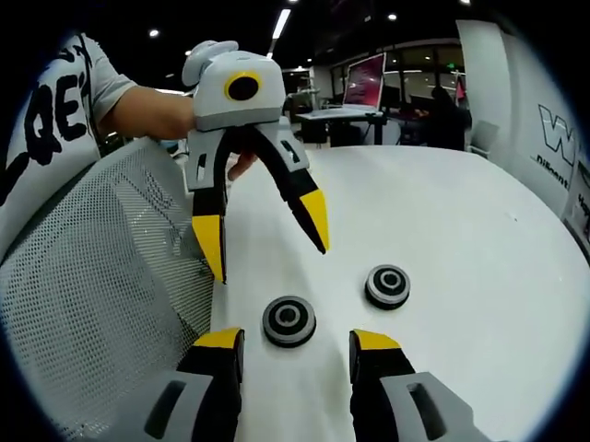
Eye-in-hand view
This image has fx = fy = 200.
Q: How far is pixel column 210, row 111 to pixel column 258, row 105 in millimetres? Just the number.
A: 39
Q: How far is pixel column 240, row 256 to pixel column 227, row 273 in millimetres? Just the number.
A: 29
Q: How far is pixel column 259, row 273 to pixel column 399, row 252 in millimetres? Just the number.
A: 163
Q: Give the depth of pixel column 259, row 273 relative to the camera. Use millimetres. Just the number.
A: 205
